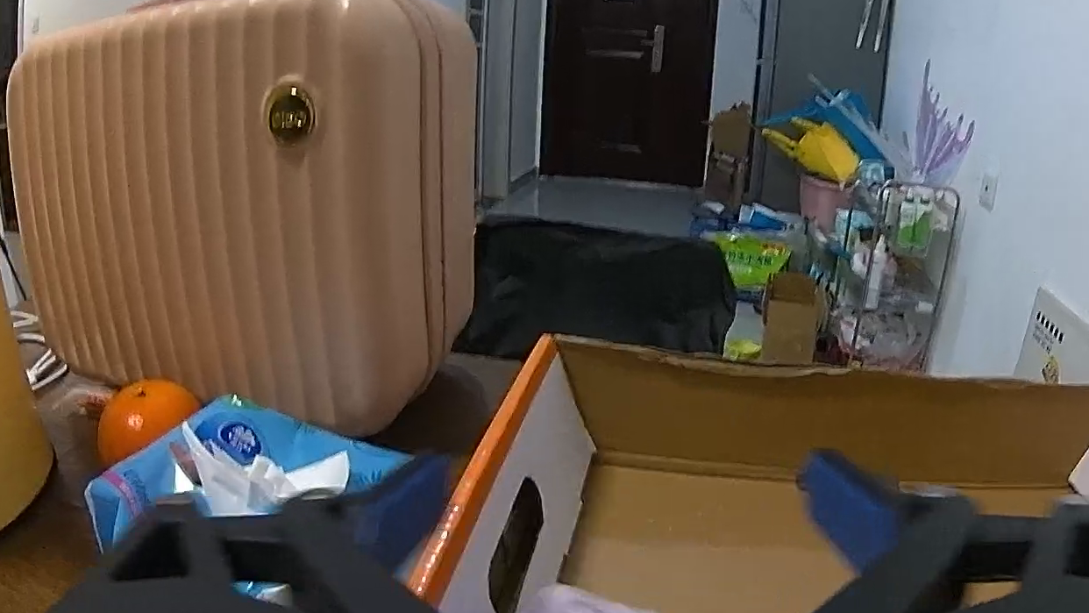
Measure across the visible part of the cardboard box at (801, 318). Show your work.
Physical size ≈ 17.6 cm
Edge pixels: (764, 316), (822, 320)
Apparent size = √((822 − 764)² + (320 − 316)²) = 58 px
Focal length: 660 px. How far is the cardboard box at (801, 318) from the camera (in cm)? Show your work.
Distance from the camera = focal length × physical size ÷ apparent size = 660 × 17.6 ÷ 58 = 200.3 cm
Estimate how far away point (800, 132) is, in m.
2.551
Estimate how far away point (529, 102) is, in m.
4.209
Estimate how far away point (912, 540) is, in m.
0.081
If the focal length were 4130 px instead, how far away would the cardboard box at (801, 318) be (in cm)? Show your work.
Distance from the camera = focal length × physical size ÷ apparent size = 4130 × 17.6 ÷ 58 = 1253.2 cm
